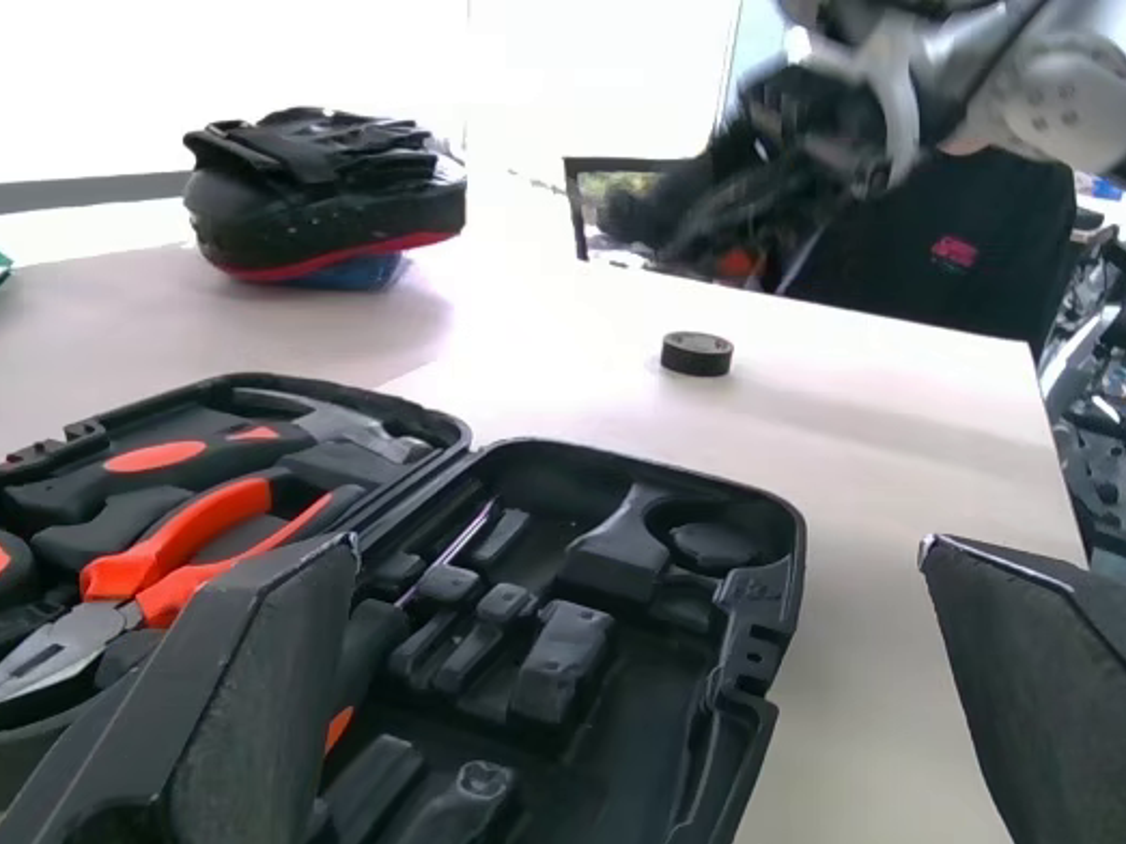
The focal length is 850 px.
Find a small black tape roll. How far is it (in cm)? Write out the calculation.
Position in the image: (698, 354)
Edge pixels: (662, 350), (731, 358)
Size in pixels = sqrt((731 - 662)^2 + (358 - 350)^2) = 69 px
True size: about 4.6 cm
Distance = focal length * true size / size in pixels = 850 * 4.6 / 69 = 56.7 cm
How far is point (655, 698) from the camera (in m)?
0.254
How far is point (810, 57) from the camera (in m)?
0.318
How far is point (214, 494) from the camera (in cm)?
30.3
